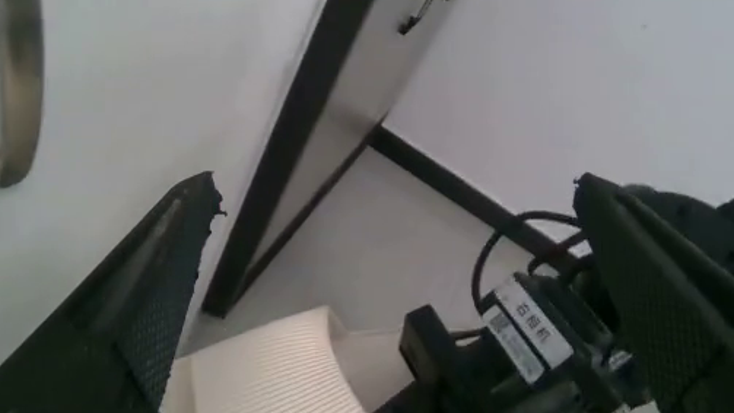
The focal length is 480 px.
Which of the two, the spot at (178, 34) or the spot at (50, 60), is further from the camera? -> The spot at (178, 34)
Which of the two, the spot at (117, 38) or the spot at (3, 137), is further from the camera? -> The spot at (117, 38)
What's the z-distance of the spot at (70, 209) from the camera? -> 21.7 cm
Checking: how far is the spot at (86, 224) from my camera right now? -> 23.6 cm
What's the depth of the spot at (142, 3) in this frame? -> 21.1 cm
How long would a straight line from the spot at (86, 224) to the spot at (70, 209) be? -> 2.0 cm
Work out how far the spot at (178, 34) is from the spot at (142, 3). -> 3.8 cm
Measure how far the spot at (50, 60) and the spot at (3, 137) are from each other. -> 3.3 cm
